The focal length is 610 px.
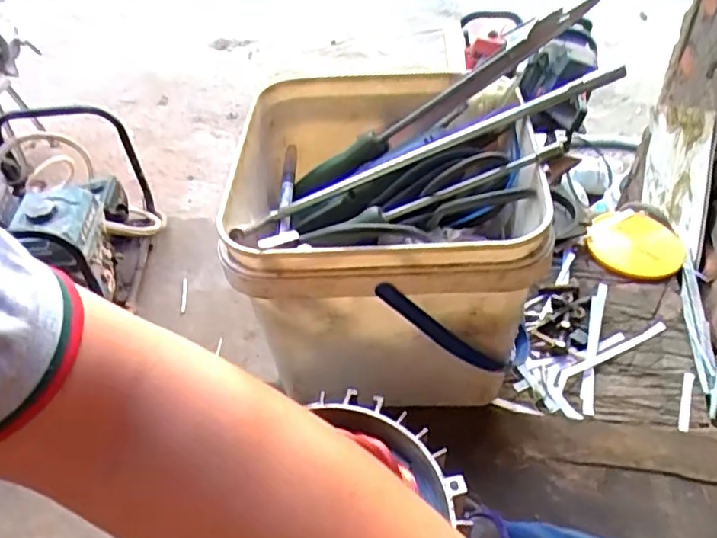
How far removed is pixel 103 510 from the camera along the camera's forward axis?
220 millimetres

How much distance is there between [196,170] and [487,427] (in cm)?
236.3

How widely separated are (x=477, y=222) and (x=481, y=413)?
15.5cm

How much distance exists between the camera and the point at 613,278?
0.579 m

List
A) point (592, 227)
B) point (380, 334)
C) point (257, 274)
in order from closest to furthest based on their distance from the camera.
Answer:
1. point (257, 274)
2. point (380, 334)
3. point (592, 227)

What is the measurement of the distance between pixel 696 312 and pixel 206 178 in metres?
2.096

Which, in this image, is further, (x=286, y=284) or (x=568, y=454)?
(x=568, y=454)

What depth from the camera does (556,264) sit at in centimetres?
58.2

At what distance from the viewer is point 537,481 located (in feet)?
1.495

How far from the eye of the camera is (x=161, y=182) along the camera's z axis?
95.93 inches

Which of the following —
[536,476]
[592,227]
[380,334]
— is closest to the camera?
[380,334]

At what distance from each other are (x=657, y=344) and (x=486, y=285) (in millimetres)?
255

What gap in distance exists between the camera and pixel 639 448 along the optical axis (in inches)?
18.35

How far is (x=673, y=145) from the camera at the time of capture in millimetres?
1043

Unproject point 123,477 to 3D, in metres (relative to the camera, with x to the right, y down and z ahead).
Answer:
(-0.081, 0.072, 0.210)

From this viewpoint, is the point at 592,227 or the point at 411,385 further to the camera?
the point at 592,227

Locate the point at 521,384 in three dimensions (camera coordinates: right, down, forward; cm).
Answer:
(14.1, 10.0, 52.4)

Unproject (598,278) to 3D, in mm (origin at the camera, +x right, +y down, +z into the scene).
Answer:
(229, 9, 580)

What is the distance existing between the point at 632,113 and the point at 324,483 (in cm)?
213.3

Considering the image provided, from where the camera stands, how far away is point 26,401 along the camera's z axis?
0.614 ft

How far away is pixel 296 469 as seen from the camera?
216 millimetres

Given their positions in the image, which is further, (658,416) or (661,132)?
(661,132)

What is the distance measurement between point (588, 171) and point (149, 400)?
1.787 meters
